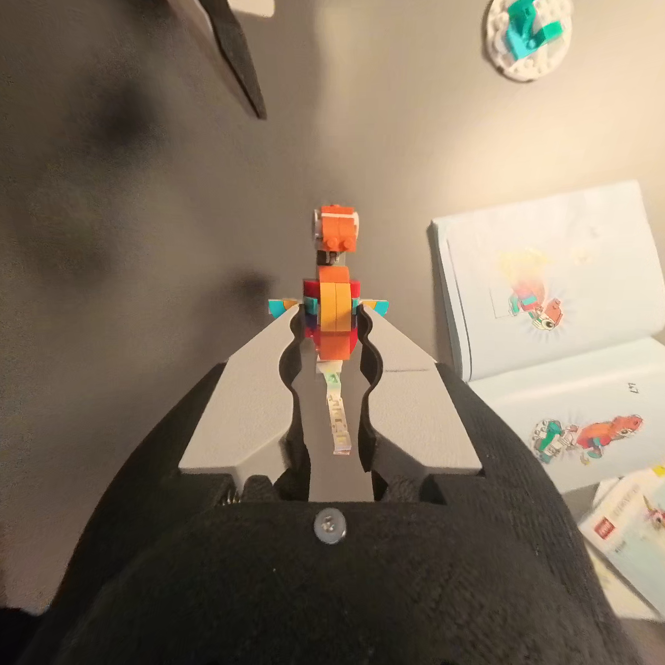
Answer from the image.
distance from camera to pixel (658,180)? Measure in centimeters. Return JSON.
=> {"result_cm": 22.3}
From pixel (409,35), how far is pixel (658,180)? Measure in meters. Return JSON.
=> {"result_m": 0.226}
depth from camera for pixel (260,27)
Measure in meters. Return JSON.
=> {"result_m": 0.180}
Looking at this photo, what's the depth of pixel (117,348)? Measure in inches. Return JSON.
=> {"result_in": 7.5}
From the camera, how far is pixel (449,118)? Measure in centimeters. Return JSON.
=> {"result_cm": 20.0}
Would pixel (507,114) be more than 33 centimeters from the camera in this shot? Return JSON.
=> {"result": false}
